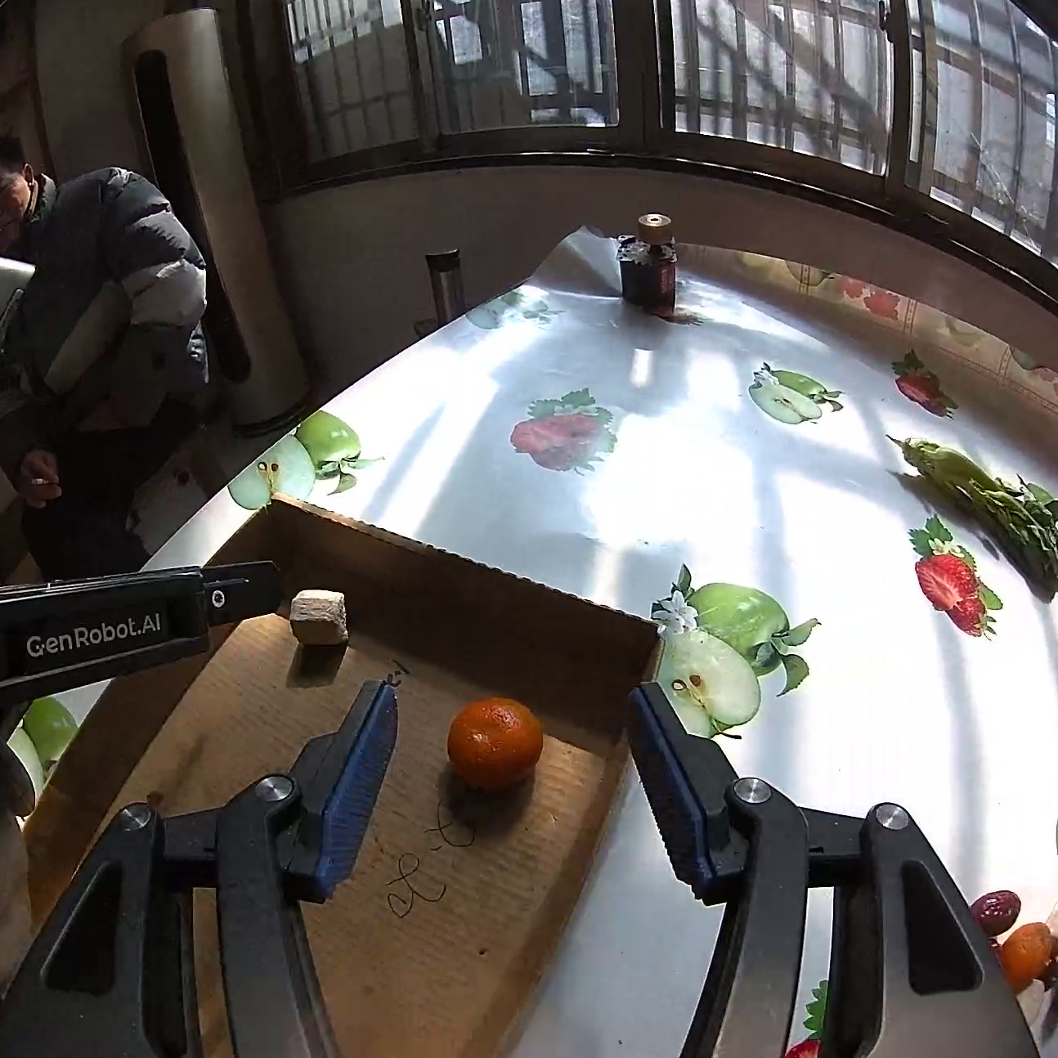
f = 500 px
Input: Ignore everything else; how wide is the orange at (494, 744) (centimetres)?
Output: 3.3 centimetres
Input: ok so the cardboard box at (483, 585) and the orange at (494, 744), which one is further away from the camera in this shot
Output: The cardboard box
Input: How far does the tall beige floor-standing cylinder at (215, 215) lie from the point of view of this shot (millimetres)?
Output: 1133 millimetres
